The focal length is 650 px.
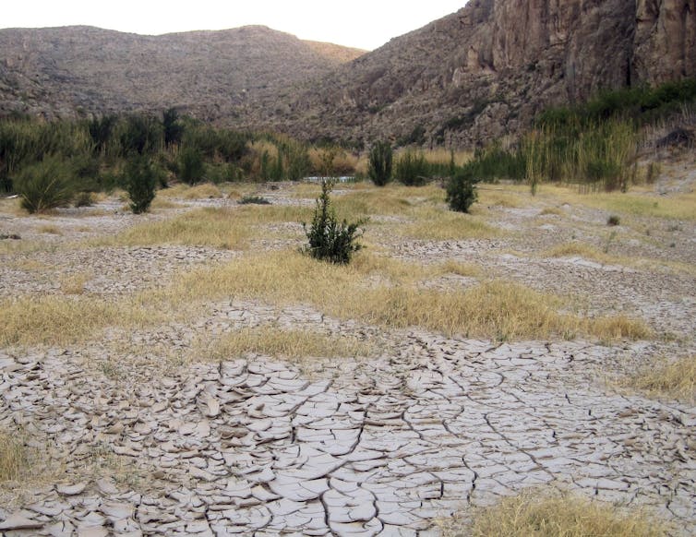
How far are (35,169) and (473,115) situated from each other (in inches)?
1129

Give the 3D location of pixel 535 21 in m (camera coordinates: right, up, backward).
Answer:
(10.56, 13.89, -36.41)

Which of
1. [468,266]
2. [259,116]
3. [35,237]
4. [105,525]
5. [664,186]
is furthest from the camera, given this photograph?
[259,116]

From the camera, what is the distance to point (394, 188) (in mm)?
17234

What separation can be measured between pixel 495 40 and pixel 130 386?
39.9 meters

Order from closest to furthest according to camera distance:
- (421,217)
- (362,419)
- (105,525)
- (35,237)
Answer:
(105,525)
(362,419)
(35,237)
(421,217)

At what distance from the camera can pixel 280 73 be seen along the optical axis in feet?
210

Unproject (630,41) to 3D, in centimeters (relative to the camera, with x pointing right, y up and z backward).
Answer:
(1226, 990, -2816)

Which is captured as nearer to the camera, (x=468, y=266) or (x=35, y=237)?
(x=468, y=266)

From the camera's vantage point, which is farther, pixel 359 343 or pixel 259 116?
pixel 259 116

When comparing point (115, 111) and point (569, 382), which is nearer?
point (569, 382)

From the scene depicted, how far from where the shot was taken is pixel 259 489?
8.98ft

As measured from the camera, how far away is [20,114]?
22047 mm

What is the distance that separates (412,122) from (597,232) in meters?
31.1

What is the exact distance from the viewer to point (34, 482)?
267 cm

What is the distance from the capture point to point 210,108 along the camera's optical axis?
1937 inches

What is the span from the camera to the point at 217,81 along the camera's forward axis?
6028 cm

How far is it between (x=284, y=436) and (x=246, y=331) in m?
1.46

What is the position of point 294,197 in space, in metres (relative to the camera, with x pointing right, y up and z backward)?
(-1.24, 1.65, -15.11)

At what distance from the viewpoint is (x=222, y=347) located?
13.9 feet

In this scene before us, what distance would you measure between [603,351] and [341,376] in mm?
1882

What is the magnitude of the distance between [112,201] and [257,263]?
28.2ft

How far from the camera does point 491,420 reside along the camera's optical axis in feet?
11.1
